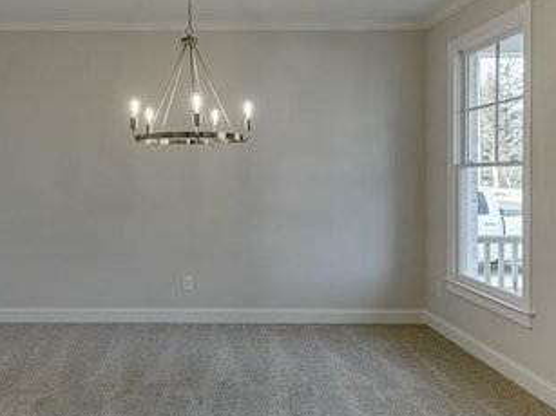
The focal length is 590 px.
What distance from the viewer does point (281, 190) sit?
5.34 m

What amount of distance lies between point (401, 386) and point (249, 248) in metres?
1.88

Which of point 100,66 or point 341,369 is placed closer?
point 341,369

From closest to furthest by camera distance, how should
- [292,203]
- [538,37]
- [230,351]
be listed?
1. [538,37]
2. [230,351]
3. [292,203]

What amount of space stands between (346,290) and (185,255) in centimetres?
147

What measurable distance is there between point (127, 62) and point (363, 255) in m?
2.72

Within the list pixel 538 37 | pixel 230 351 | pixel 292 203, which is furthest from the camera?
pixel 292 203

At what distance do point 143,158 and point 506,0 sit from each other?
3012 mm

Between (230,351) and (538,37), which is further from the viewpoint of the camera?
(230,351)

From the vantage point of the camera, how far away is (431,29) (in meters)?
5.32

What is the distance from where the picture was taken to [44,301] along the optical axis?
5057mm

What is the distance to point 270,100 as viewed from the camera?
527 centimetres

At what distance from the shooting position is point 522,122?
4080mm

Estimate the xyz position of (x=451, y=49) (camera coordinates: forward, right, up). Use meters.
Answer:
(4.93, 1.35, 1.27)

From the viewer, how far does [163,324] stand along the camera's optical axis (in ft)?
16.9

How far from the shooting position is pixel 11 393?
3456mm

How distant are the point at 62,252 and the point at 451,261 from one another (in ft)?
10.8

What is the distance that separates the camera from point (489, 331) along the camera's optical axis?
445 centimetres

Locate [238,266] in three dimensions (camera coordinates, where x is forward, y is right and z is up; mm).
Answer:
(5326, -378, -521)

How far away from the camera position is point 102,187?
200 inches

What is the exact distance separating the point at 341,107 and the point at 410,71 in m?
0.69

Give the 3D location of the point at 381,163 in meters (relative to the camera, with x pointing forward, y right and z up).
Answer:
(5.46, 0.89, 0.41)

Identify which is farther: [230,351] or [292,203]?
[292,203]
